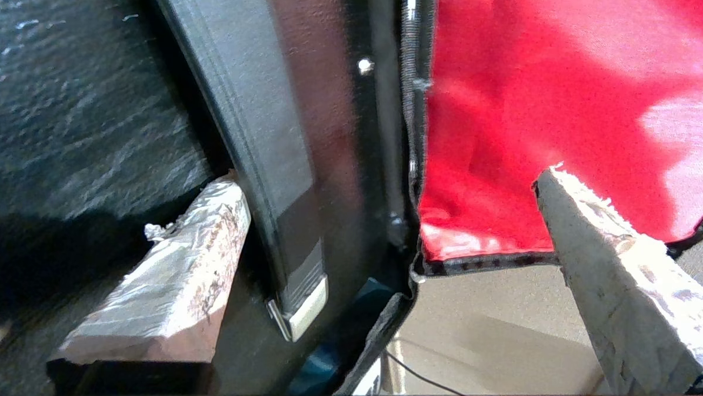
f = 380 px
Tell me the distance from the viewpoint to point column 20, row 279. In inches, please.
3.5in
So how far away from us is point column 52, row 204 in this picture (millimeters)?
90mm
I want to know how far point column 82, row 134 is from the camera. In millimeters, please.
90mm
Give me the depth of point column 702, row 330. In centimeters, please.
6.5cm
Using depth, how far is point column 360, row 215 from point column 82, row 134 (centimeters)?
13.1cm
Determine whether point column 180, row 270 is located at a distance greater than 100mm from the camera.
nope
